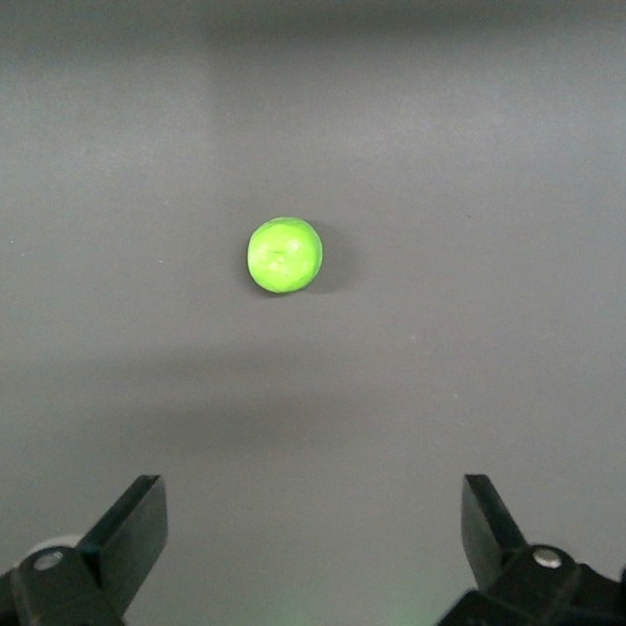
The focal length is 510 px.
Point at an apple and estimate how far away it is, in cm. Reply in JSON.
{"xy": [284, 254], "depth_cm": 48.1}
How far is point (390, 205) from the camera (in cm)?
54.0
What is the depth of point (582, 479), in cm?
60.8
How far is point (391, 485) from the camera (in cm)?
61.0
